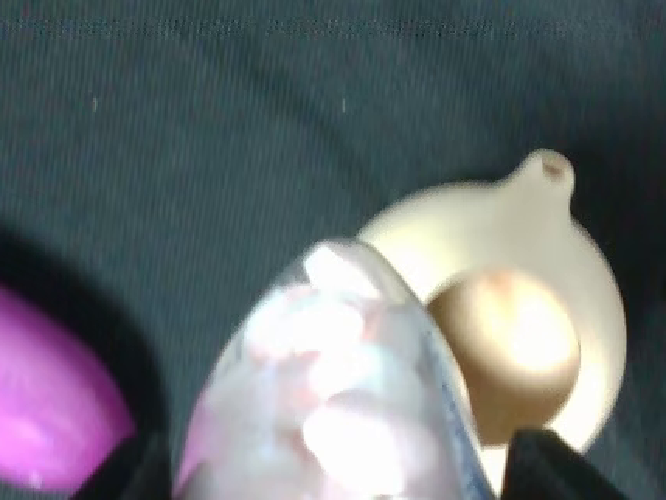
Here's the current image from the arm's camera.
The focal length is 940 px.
What depth does the camera see the spot at pixel (548, 432) at, in inches? Number only. Answer: 4.7
How far is the spot at pixel (246, 496) from me, looking through this camera, in inches? Number only. Answer: 3.6
I'm checking: the spot at pixel (485, 8) further than 5 inches from the camera? Reply YES or NO. Answer: YES
Depth estimate for the spot at pixel (218, 496), please. Report lengths in inches. Number only. Answer: 3.7
Along the viewing direction, how far away is the spot at pixel (443, 188), in inches? Number only. Answer: 11.8
Depth of the spot at pixel (117, 90) minus depth of the spot at pixel (322, 494), in inches? Number only. Answer: 7.8
Work out how far the spot at pixel (485, 8) is from the spot at pixel (246, 496). Report lengths in inches. Number only. Answer: 9.2
